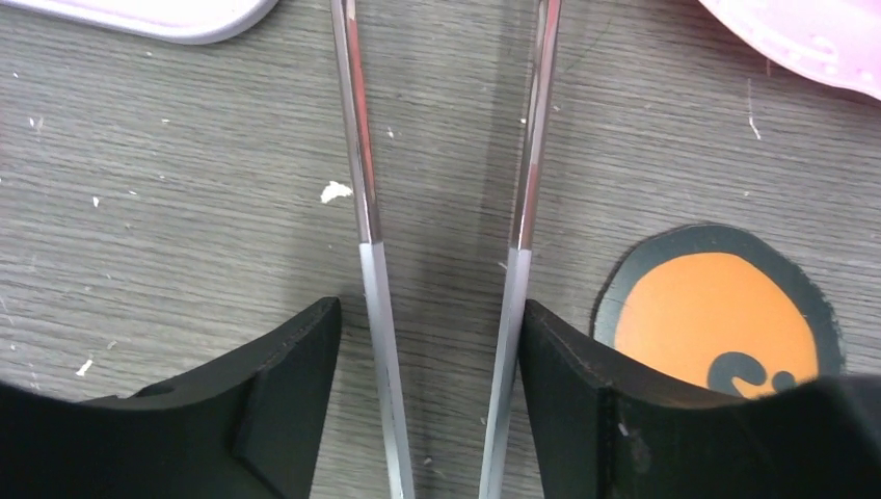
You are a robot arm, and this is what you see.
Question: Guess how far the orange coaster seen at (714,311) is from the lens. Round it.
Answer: 6 inches

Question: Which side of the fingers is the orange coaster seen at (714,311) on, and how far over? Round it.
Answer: 4 inches right

